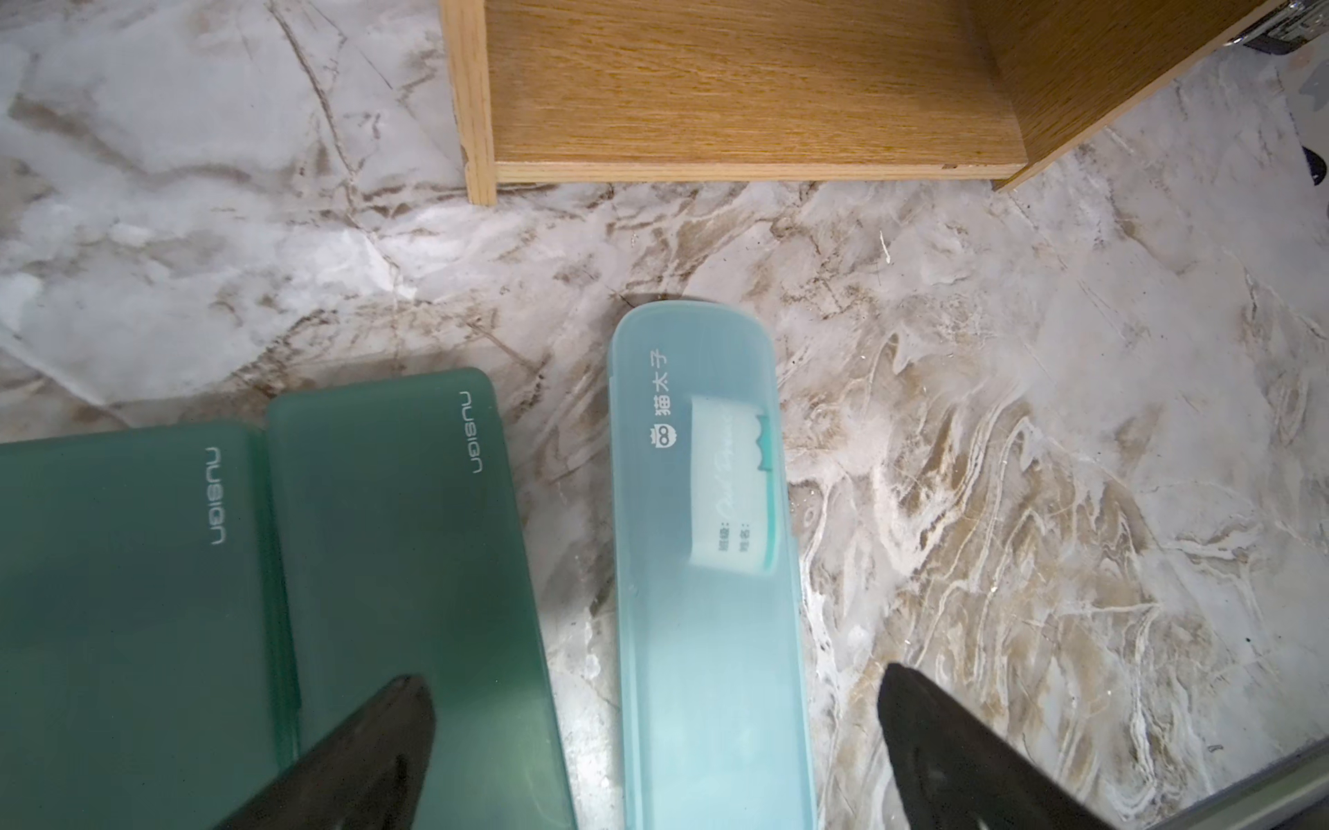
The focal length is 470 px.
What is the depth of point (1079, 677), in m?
0.25
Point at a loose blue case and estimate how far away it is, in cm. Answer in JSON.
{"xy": [704, 575], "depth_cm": 18.2}
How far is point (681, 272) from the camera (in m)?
0.22
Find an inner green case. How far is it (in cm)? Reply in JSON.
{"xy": [403, 539], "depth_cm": 14.9}
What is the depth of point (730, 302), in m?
0.23
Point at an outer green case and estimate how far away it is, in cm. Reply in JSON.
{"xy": [129, 610], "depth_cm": 12.6}
